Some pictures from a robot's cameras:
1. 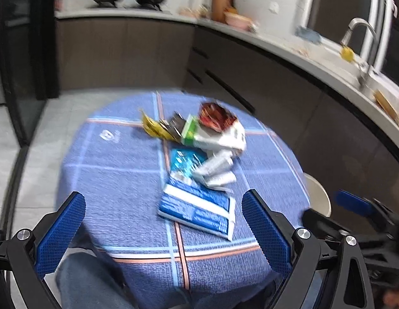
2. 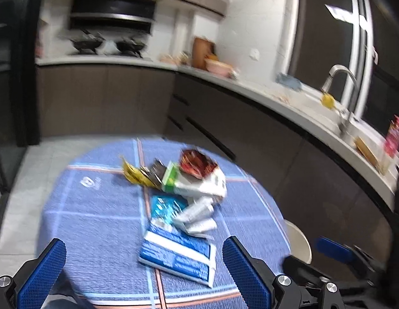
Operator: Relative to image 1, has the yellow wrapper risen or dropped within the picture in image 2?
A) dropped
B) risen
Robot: A
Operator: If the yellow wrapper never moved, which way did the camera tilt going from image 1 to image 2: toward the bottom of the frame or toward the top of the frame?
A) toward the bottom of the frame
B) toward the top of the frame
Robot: B
